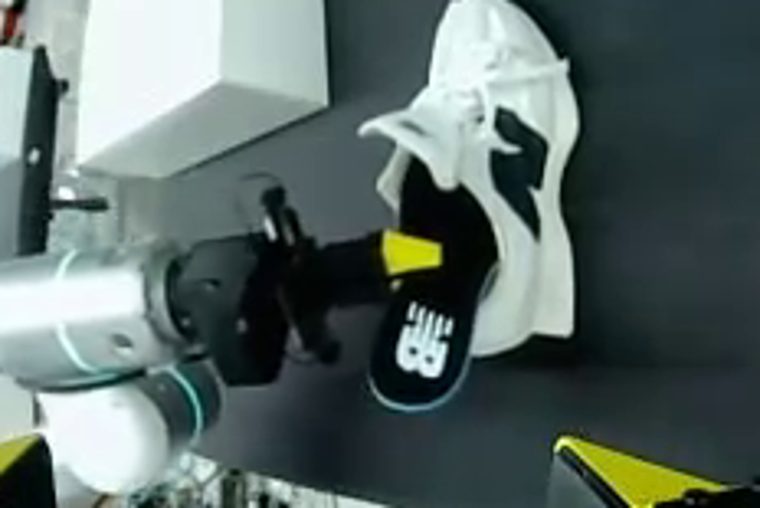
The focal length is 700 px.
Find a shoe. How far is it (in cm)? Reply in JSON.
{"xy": [486, 136], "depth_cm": 47.7}
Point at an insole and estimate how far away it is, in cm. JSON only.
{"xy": [427, 326], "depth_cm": 44.4}
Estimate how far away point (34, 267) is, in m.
0.54
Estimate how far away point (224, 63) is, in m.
0.65
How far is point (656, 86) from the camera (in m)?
0.45
